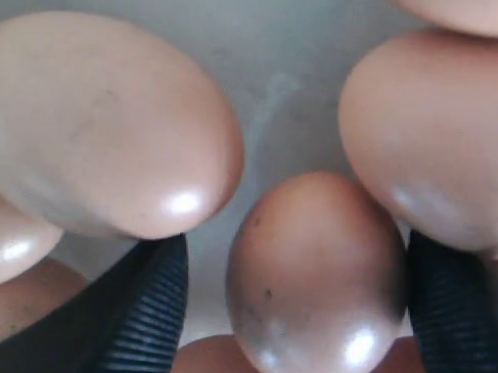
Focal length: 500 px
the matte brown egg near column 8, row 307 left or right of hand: left
